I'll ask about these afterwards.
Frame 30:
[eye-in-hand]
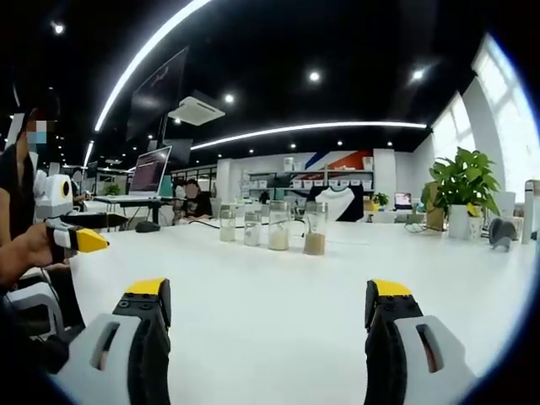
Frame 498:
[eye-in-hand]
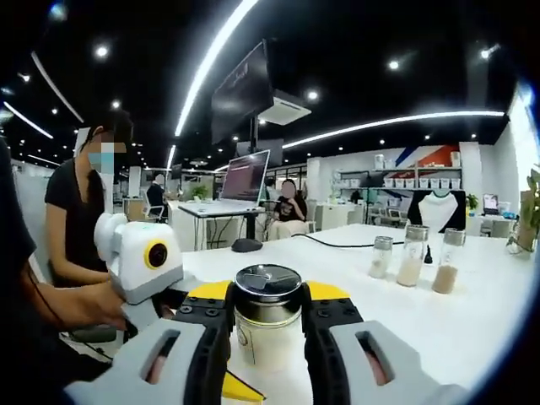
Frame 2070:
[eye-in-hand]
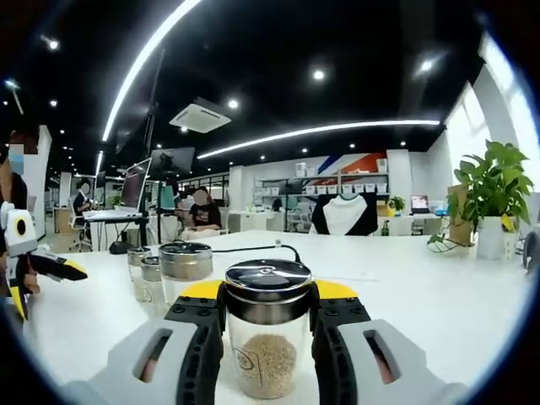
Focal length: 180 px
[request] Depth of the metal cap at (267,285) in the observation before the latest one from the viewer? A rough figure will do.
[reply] 10 centimeters
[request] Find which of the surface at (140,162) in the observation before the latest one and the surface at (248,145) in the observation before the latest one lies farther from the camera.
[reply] the surface at (140,162) in the observation before the latest one
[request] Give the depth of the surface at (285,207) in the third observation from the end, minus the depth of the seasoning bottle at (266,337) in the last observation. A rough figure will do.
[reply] 34 centimeters
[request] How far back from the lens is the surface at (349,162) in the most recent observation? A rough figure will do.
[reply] 472 centimeters
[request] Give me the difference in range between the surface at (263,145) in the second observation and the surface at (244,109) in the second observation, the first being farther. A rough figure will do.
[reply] 135 centimeters
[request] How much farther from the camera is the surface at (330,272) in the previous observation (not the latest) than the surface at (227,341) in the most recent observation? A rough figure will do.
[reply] 21 centimeters
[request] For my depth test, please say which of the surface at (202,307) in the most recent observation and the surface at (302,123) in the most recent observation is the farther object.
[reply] the surface at (302,123) in the most recent observation
